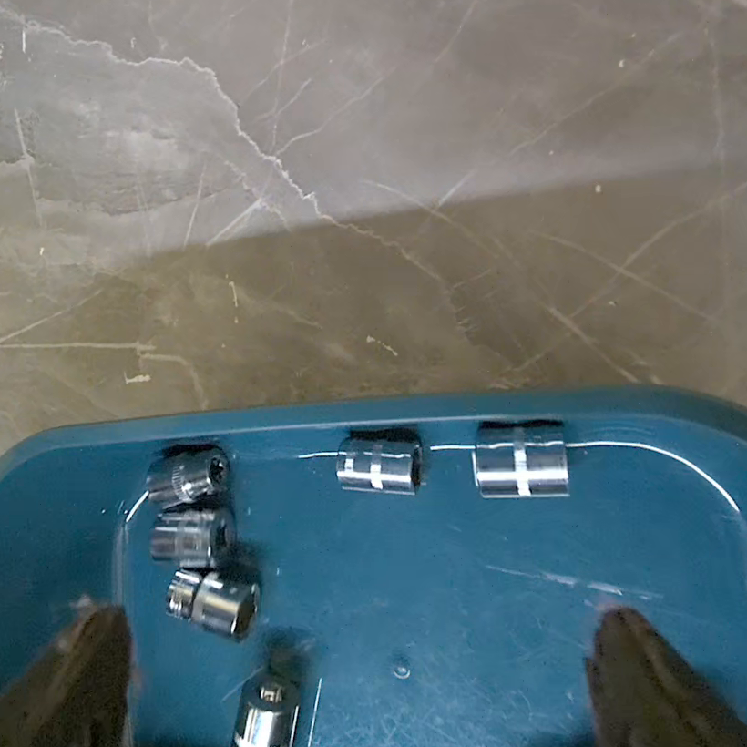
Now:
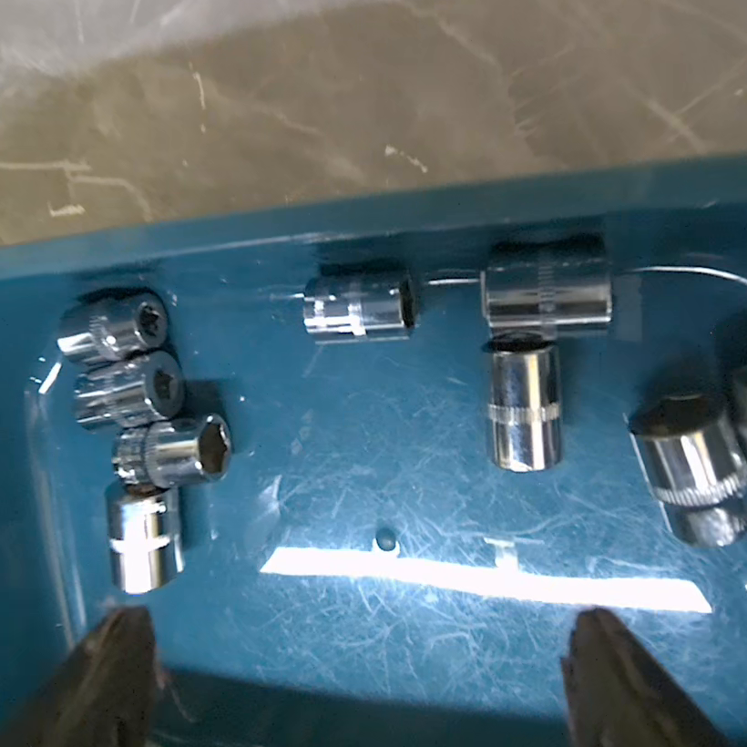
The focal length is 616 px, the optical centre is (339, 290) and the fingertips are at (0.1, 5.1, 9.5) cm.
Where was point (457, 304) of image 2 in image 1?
[455, 466]
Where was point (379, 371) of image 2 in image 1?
[394, 519]
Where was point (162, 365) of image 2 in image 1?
[221, 518]
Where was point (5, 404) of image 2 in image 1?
[102, 536]
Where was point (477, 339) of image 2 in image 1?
[471, 494]
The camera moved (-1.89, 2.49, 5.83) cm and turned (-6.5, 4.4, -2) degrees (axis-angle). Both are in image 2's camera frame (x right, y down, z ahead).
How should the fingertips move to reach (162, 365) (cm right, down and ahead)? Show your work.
Same point in image 1: (221, 518)
Lens distortion: small, but non-square pixels can throw off triangulation
Depth ~ 17.0 cm
Right of the camera ~ -4.9 cm
Down from the camera ~ 1.9 cm
From the fingertips = (right, down, depth) - fingertips = (-4.9, 1.9, 17.0) - (0.1, 5.1, 9.5) = (-5.0, -3.2, 7.5) cm
Would the fingertips close on that exact spot? no
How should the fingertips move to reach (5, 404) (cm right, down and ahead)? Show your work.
Same point in image 1: (102, 536)
Lens distortion: small, but non-square pixels can throw off triangulation
Depth ~ 18.2 cm
Right of the camera ~ -9.9 cm
Down from the camera ~ 3.2 cm
From the fingertips = (right, down, depth) - fingertips = (-9.9, 3.2, 18.2) - (0.1, 5.1, 9.5) = (-10.0, -1.9, 8.7) cm
Would the fingertips close on that exact spot? no
